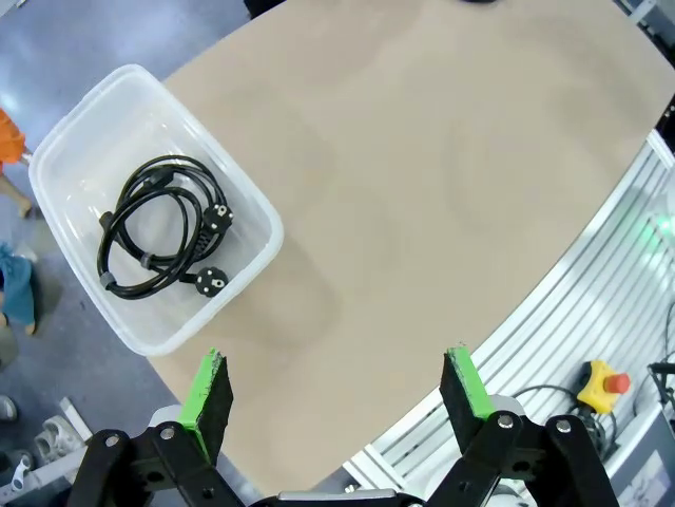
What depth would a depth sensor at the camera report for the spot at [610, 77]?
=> Roughly 54.7 centimeters
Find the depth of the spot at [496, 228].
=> Roughly 49.4 centimeters
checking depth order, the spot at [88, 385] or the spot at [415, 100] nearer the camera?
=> The spot at [415, 100]
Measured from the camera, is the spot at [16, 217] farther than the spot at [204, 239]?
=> Yes
